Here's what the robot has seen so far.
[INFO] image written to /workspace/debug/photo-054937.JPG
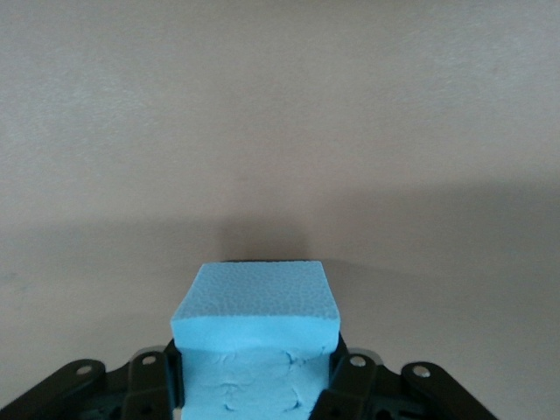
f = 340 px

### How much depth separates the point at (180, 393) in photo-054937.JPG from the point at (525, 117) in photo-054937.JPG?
3.9 centimeters

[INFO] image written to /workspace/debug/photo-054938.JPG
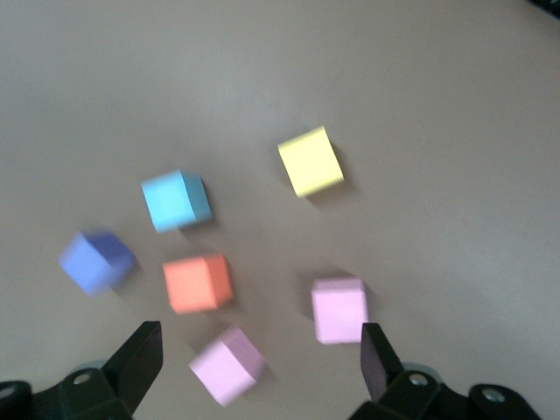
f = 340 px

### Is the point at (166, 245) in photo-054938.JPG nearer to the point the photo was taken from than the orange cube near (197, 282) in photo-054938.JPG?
nope

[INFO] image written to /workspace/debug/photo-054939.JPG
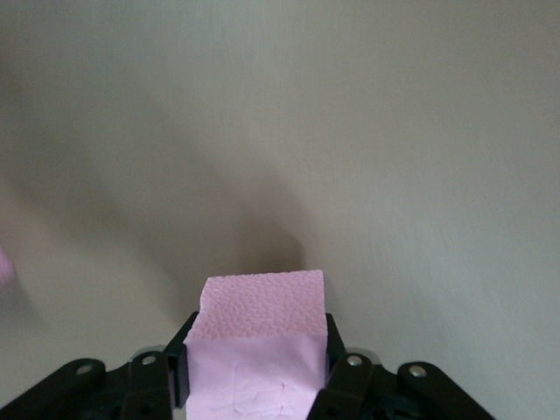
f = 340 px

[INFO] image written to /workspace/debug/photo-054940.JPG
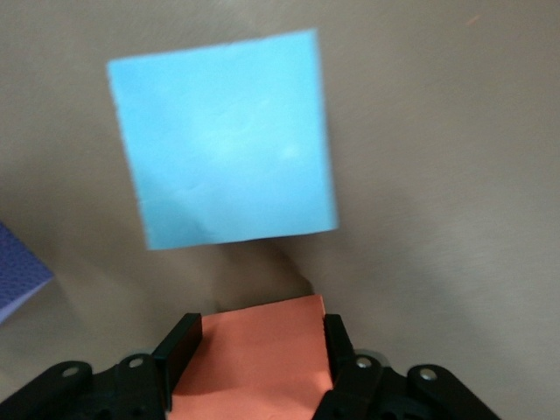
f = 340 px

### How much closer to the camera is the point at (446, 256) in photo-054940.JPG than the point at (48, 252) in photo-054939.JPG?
2.7 centimeters

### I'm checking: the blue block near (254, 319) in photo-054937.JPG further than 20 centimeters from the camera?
nope

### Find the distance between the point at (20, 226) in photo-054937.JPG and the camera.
18.1 centimeters

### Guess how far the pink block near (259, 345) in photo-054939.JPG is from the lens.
12.5 centimeters

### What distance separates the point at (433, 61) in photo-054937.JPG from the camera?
16.0 centimeters

